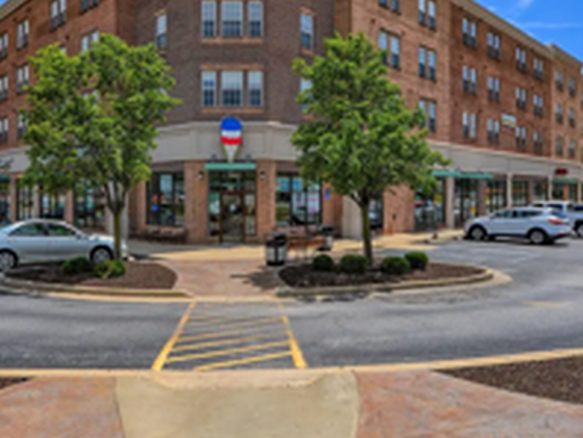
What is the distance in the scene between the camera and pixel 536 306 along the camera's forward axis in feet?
38.3

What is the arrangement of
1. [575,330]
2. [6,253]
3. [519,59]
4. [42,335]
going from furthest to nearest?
[519,59] → [6,253] → [575,330] → [42,335]

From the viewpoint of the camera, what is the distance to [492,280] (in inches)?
586

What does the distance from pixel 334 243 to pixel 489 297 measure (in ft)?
40.0

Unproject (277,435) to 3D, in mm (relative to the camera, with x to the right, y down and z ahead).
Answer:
(-158, 2102, 4749)

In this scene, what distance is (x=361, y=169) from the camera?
45.2 feet

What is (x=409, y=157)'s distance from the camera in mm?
14368

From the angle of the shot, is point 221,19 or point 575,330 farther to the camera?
point 221,19

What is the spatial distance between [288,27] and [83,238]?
589 inches

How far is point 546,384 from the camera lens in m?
6.42

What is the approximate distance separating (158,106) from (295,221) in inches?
477

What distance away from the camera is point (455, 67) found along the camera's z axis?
3573 centimetres

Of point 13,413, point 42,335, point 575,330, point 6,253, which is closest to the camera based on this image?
point 13,413

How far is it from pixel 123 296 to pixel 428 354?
7409mm

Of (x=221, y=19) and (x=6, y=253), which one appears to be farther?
(x=221, y=19)

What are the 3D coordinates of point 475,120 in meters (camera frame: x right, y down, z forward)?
(13.65, -7.48, 37.89)

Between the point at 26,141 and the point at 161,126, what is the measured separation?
11.4 m

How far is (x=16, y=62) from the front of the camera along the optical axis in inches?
1341

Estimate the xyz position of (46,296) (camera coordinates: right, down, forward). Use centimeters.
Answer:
(-622, 196, 1148)

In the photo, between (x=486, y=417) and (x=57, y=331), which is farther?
(x=57, y=331)

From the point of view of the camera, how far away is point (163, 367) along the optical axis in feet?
22.3

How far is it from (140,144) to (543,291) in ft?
38.4

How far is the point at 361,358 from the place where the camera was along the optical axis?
7440 mm
